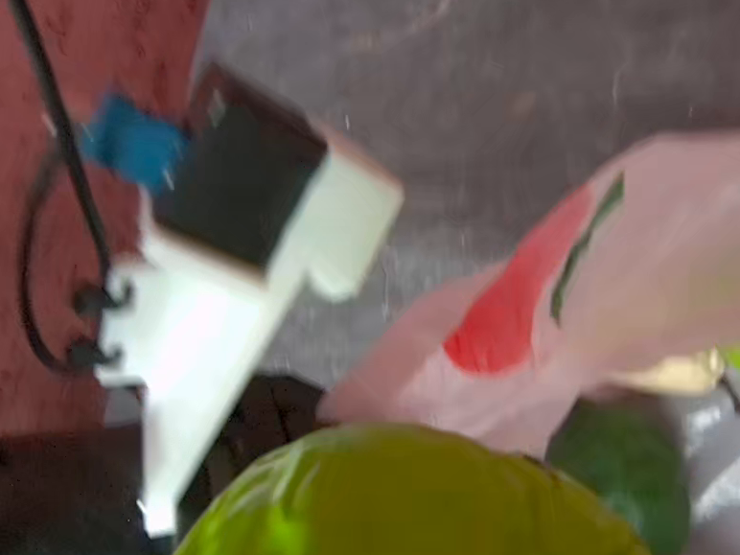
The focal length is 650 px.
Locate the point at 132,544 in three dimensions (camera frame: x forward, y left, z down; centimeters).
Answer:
(14.9, 5.4, 5.7)

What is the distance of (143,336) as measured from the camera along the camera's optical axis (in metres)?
0.148

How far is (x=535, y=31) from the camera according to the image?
1.424ft

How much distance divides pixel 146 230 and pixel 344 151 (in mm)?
43

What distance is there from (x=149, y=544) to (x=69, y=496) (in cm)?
2.1

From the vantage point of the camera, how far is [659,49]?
1.243 feet

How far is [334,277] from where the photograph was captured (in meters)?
0.144

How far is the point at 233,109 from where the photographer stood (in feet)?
0.408

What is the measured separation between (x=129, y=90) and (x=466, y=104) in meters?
0.413

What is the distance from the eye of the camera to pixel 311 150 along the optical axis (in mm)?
132

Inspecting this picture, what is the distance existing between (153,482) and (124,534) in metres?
0.013

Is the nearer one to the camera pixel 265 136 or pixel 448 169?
pixel 265 136

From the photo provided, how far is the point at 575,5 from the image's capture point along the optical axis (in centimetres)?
41.8

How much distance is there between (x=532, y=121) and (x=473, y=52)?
2.99 inches

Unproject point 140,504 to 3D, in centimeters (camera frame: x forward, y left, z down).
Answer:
(15.2, 5.3, 4.9)

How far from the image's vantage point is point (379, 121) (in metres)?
0.508

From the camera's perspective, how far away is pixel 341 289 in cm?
14.6

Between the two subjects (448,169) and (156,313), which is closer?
(156,313)

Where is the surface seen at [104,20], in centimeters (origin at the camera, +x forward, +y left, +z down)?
(67.2, 26.8, -24.4)
